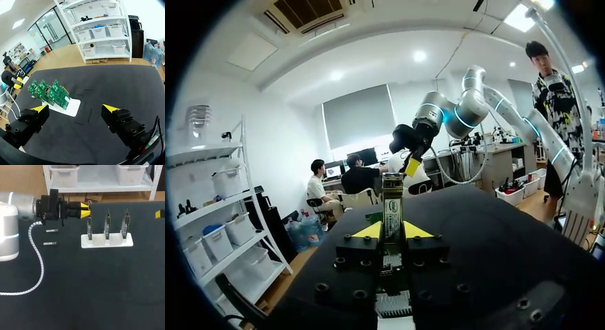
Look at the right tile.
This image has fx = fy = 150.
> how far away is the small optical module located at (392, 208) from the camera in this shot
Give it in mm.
114mm
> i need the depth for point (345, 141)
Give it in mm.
3181mm
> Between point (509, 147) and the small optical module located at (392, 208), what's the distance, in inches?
87.1in
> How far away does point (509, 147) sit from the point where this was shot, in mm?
1540mm
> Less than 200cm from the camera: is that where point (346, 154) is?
no
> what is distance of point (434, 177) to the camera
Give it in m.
2.880m
